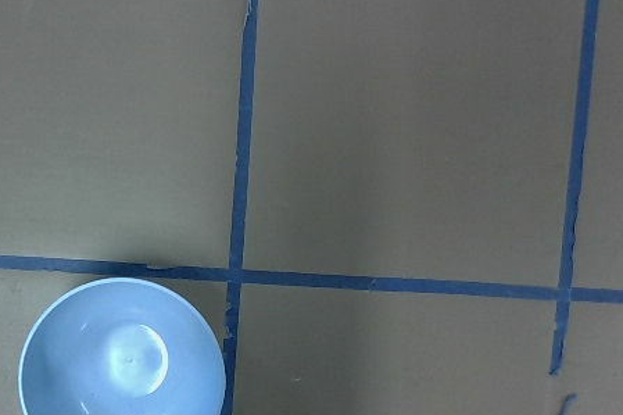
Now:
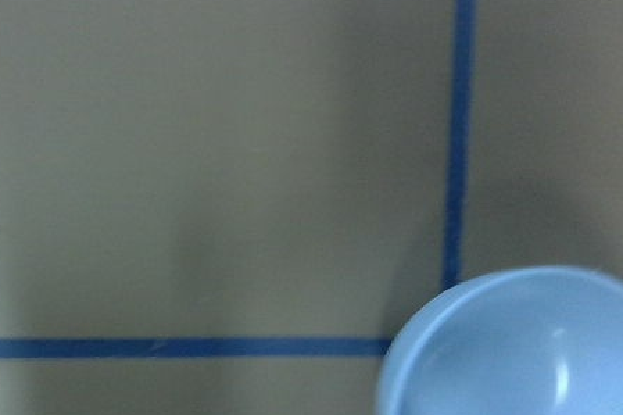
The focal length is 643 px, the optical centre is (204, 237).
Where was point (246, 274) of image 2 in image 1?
[436, 240]
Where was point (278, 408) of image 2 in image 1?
[452, 332]
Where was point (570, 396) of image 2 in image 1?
out of view
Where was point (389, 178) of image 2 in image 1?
[534, 183]
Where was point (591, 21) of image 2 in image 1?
out of view
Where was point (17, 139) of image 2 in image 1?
[299, 148]
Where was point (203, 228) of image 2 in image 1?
[410, 209]
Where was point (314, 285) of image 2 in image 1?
[480, 250]
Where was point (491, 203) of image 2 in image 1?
[603, 202]
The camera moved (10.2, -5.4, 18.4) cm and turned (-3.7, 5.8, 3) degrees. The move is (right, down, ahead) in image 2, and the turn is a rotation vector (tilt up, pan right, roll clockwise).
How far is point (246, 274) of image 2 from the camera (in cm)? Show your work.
In image 1: (436, 240)
Lens distortion: small
Without the rotation = (436, 240) rotated by (3.7, -5.8, -3) degrees = (364, 189)
Disparity in x = 364 - 246 = 118 px
Pixels from centre = 364 - 204 = 160 px
Depth = (focal length · move right - pixels from centre · move ahead) / disparity = (643 · 10.2 - 160 · 18.4) / 118 = (6558.6 - 2944) / 118 = 3614.6 / 118 = 30.6 cm
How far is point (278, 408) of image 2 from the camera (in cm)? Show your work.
In image 1: (452, 332)
Lens distortion: small
Without the rotation = (452, 332) rotated by (3.7, -5.8, -3) degrees = (382, 277)
Disparity in y = 277 - 408 = -131 px
Pixels from centre = 277 - 237 = 40 px
Depth = (focal length · move down - pixels from centre · move ahead) / disparity = (643 · (-5.4) - 40 · 18.4) / (-131) = (-3472.2 - 736) / (-131) = -4208.2 / (-131) = 32.1 cm
